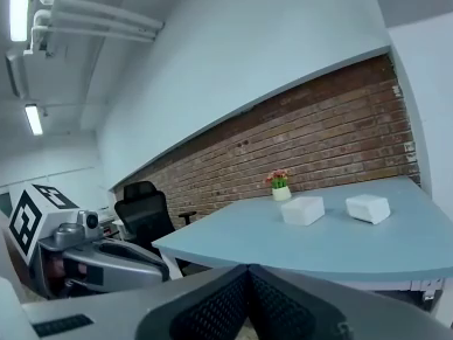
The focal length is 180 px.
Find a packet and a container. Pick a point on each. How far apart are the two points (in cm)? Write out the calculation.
Packet: at (368, 208), depth ≈ 44.4 cm
Container: at (301, 210), depth ≈ 58.5 cm
Difference across the image ≈ 15.9 cm
Depth difference = 58.5 − 44.4 = 14.1 cm
Straight-line distance = √(difference across the image² + depth difference²) = √(15.9² + 14.1²) = 21.3 cm
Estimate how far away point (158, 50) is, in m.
1.55
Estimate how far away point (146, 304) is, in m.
0.05
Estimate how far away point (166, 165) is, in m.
2.06
